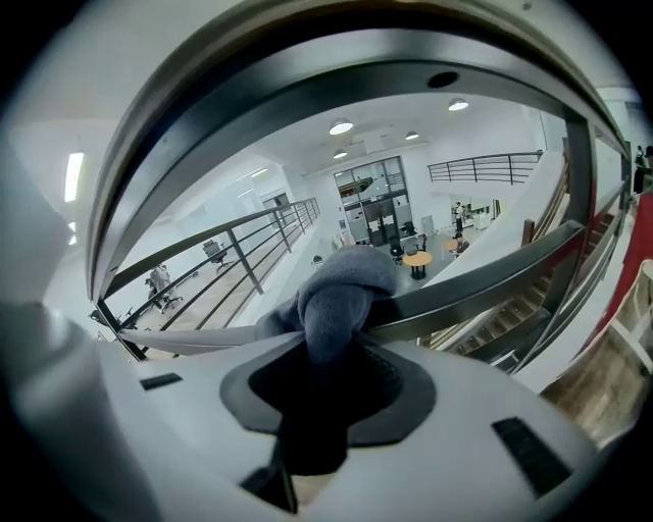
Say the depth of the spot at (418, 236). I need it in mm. 7601 millimetres
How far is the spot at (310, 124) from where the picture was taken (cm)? 358.3 centimetres
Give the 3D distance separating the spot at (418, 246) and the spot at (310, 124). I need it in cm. 620.2 centimetres
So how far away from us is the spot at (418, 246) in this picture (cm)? 621.9 centimetres
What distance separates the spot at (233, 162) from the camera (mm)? 4389 millimetres
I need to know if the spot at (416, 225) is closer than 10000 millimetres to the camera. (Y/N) Y
